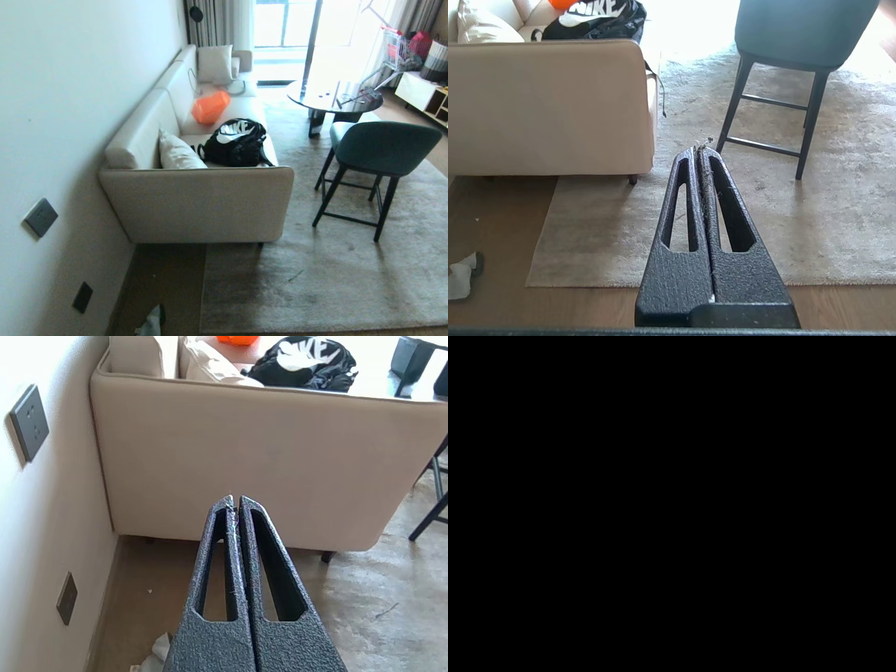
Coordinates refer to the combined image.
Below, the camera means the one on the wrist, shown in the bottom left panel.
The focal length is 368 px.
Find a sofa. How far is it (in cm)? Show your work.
Pixel: (261, 462)
Edge pixels: (97, 437), (407, 489)
Size in pixels = √((407 - 97)² + (489 - 437)²) = 314 px
Actual size ≈ 83.3 cm
Distance = focal length · actual size / size in pixels = 368 · 83.3 / 314 = 97.6 cm
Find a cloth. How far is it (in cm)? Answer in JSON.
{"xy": [152, 665], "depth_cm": 101.7}
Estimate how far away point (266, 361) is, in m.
1.30
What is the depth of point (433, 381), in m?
2.48
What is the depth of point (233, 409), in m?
0.83
